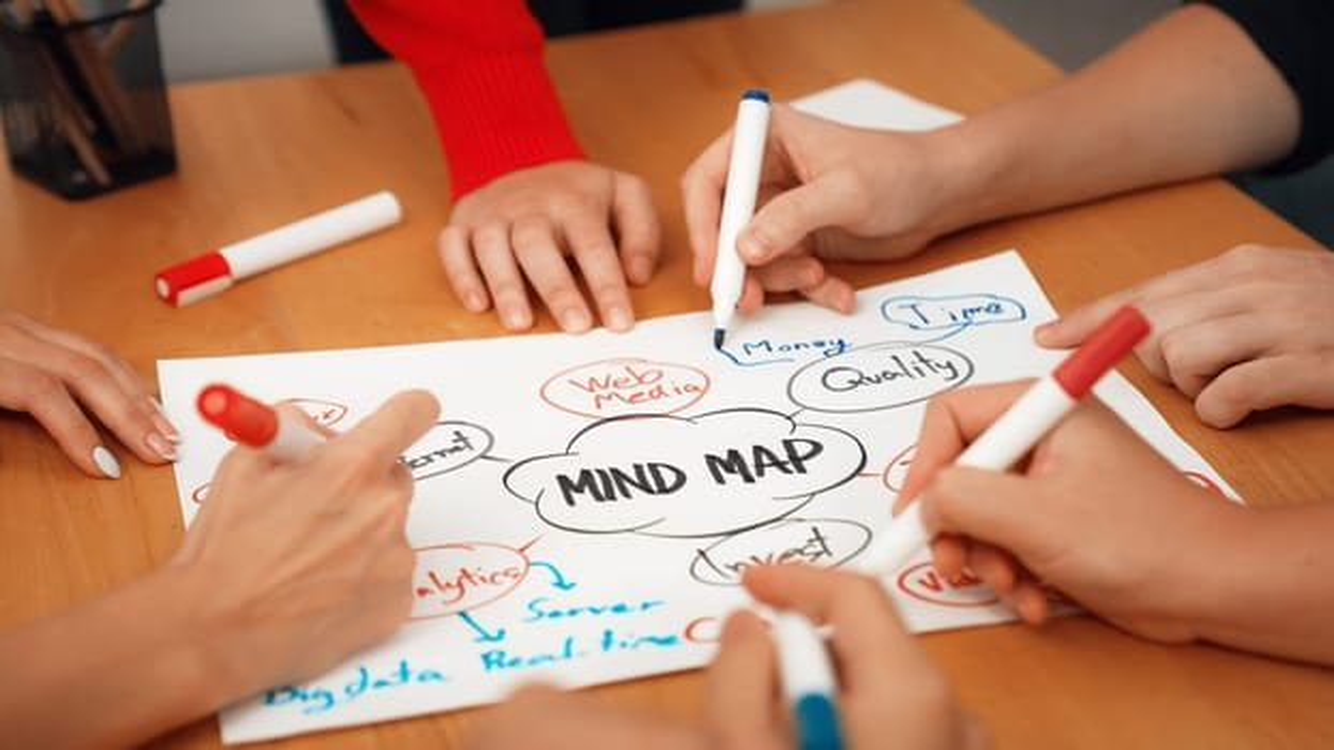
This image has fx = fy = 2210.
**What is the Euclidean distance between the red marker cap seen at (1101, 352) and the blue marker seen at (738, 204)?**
25.4 cm

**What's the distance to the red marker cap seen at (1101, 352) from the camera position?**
78.9 cm

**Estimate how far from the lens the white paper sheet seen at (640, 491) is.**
89.1 cm

